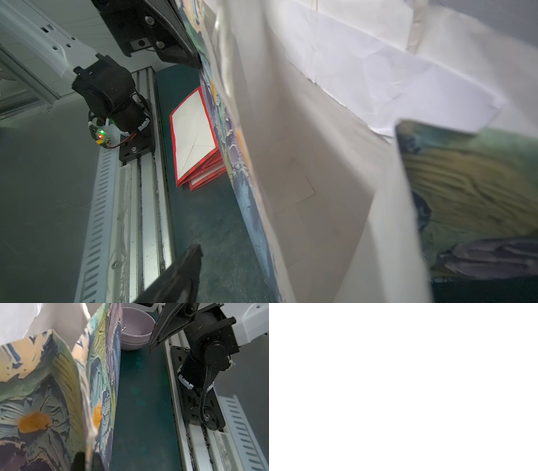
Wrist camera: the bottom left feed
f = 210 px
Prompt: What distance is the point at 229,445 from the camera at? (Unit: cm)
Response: 41.0cm.

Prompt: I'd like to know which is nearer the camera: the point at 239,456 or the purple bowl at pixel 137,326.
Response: The point at 239,456.

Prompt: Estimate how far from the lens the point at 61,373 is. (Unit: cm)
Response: 8.6cm.

